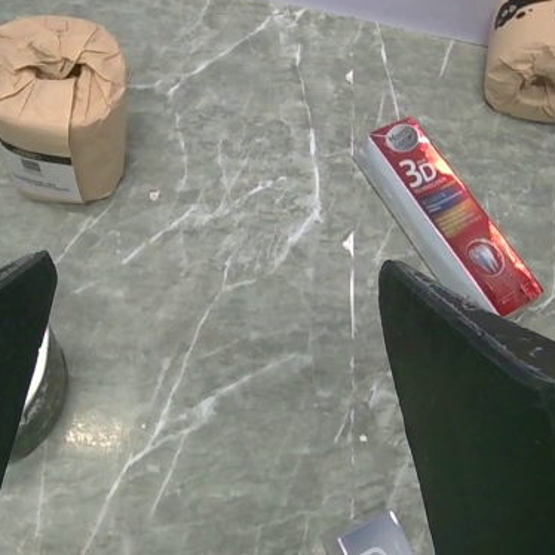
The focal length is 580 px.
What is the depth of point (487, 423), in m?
0.086
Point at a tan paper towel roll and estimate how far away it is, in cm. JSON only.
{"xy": [543, 76], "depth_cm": 56.9}
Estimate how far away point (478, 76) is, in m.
0.648
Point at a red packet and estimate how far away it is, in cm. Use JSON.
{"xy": [448, 227], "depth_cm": 49.8}
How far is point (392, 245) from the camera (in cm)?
52.3
